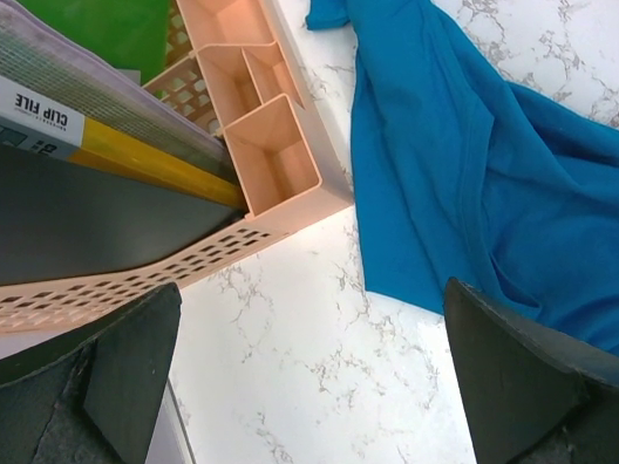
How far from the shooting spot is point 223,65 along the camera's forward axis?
0.423 m

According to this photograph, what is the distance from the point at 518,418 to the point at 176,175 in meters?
0.268

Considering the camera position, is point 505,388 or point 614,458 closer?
point 614,458

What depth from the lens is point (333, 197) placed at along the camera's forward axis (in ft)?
1.268

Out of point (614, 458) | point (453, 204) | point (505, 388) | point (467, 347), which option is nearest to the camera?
point (614, 458)

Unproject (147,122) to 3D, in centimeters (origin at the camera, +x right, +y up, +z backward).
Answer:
(-11.0, 7.4, -31.2)

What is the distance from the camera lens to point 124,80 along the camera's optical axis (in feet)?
0.926

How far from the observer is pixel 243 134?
398 millimetres

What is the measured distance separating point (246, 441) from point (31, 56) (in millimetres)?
370

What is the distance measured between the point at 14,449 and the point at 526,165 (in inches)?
13.83

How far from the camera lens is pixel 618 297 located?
323 mm

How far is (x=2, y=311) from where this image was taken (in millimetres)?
357

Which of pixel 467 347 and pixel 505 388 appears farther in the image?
pixel 467 347

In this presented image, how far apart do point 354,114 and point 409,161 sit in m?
0.075

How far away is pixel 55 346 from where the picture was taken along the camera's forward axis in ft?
0.308

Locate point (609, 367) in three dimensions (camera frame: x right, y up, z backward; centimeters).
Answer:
(5.2, -2.3, -7.8)

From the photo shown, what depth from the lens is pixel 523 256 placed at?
0.354 metres

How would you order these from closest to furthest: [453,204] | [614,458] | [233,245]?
[614,458], [453,204], [233,245]

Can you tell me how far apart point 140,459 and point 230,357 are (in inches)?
13.88

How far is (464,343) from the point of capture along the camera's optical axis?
12.8 cm

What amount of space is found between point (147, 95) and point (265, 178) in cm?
14.3

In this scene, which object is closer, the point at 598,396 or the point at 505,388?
the point at 598,396

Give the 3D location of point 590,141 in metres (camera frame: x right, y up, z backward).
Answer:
(0.203, 0.066, -0.327)
